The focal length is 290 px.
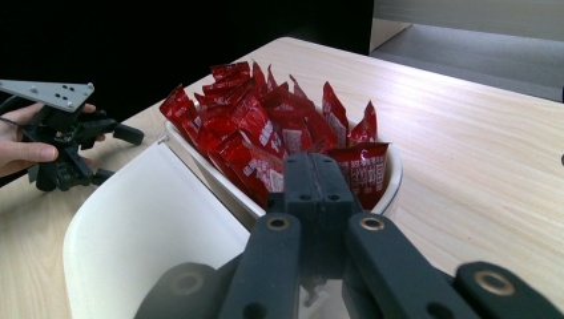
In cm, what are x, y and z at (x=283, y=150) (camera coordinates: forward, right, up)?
(15.1, 0.2, 0.5)

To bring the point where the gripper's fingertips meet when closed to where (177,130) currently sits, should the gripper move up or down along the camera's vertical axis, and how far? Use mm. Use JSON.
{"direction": "up", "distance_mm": 28}

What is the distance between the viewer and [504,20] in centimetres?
125.4

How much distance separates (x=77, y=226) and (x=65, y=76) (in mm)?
823

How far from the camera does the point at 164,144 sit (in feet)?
0.691

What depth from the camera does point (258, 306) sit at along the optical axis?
0.159ft

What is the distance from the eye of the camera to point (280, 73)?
1.717 ft

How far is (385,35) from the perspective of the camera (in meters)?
1.978

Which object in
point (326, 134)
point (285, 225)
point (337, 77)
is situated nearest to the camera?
point (285, 225)

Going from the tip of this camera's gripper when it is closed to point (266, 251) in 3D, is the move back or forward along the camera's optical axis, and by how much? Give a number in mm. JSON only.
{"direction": "back", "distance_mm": 51}

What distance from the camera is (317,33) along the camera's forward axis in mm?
1220

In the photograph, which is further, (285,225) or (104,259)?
(104,259)

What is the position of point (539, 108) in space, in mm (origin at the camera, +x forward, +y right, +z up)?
(330, 298, 60)

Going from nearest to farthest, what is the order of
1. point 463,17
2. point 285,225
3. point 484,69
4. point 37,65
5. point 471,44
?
point 285,225, point 37,65, point 463,17, point 484,69, point 471,44

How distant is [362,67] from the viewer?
48.2cm

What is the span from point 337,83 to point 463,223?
28.6 cm

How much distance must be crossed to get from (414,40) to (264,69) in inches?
70.20

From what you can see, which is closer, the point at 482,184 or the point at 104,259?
the point at 104,259

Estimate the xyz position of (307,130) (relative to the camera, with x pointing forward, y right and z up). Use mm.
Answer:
(145, 14, 15)

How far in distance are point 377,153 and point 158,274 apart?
4.68 inches

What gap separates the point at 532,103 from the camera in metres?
0.338

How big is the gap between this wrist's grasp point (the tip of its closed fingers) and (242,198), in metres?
0.040

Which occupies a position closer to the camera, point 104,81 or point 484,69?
point 104,81

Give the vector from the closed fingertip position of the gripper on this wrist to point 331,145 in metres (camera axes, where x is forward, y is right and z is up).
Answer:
(0.024, 0.015, 0.015)

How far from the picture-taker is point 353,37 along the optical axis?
1335 millimetres

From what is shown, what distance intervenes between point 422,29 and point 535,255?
2207mm

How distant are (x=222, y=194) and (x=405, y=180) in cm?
20.6
